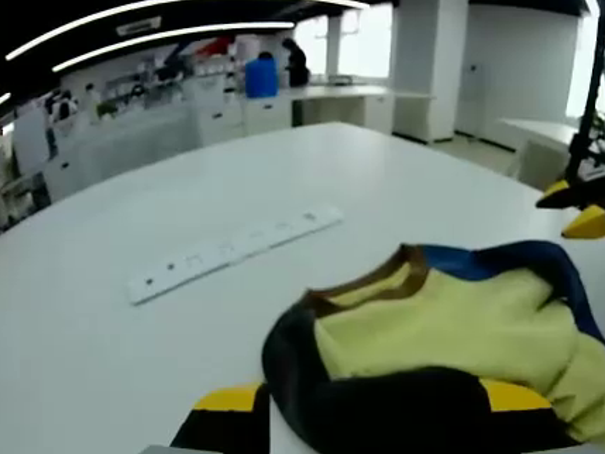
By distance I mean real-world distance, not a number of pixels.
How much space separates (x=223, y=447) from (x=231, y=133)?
7.453ft

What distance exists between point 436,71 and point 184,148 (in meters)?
3.637

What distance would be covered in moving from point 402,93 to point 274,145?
2.801 meters

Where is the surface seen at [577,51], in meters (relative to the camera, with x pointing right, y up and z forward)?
(3.405, 2.628, 2.198)

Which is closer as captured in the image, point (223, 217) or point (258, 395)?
point (258, 395)

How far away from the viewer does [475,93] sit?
3.790m

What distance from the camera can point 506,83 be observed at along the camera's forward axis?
3.292 m

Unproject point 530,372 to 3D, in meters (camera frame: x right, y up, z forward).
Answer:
(0.120, -0.078, 0.112)

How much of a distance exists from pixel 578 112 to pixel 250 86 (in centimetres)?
405.4

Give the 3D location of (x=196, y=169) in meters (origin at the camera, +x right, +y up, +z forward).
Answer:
(-0.247, 0.133, 0.653)

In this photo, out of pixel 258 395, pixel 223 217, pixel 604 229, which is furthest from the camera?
pixel 223 217

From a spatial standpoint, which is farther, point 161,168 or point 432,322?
point 161,168

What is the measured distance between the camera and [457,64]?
338.8cm

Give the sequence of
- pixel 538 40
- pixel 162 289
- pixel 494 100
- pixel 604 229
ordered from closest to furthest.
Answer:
pixel 604 229, pixel 162 289, pixel 538 40, pixel 494 100

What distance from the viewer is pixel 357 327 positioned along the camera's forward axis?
0.722 ft

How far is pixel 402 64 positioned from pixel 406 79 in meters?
0.249

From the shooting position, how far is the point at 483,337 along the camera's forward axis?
0.498ft

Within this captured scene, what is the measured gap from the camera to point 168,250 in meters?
0.371

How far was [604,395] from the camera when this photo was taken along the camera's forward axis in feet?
0.312

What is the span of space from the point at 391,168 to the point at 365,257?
0.320 m

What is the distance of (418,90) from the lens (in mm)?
3565

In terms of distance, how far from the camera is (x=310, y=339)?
18.2cm

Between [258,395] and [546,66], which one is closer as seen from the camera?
[258,395]
